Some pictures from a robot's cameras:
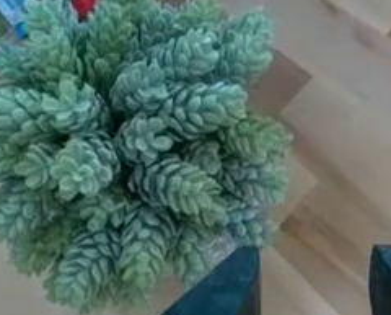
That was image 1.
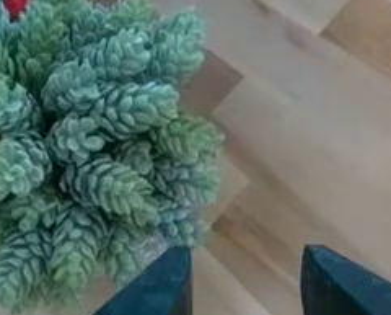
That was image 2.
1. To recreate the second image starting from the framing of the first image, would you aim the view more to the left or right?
right
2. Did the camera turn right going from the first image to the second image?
yes
